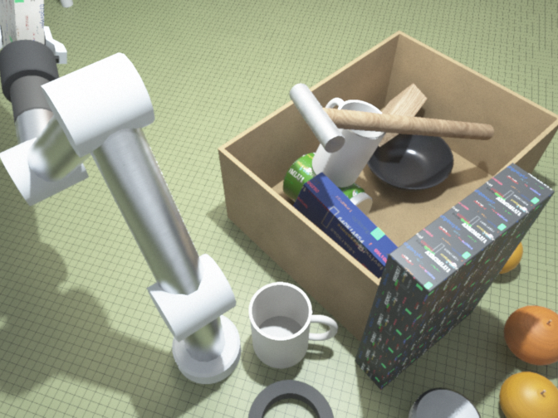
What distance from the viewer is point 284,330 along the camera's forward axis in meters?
0.748

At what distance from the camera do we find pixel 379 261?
2.270ft

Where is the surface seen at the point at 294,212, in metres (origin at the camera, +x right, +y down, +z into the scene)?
(0.019, 0.005, 0.668)

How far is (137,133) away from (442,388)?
494mm

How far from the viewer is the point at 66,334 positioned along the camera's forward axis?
2.449 ft

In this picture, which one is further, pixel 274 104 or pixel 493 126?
pixel 274 104

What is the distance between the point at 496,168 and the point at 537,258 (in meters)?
0.168

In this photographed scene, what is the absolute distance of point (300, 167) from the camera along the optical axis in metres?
0.826

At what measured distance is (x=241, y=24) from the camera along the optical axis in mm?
1202

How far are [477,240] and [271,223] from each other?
312mm

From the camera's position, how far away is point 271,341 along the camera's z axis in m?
0.644

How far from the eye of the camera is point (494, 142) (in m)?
0.874

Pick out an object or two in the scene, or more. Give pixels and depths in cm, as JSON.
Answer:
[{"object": "hammer", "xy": [375, 123], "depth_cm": 69.2}, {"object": "mug", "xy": [284, 320], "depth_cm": 75.7}, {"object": "box", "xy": [447, 271], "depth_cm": 48.5}, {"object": "bowl", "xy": [412, 162], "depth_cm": 93.5}]

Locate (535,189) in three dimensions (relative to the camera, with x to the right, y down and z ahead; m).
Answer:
(0.261, -0.020, 0.542)

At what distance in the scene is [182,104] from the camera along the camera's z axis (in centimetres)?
104.0

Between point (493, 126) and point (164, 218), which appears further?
point (493, 126)

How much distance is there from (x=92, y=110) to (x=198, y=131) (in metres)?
0.557

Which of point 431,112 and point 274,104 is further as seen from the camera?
point 274,104
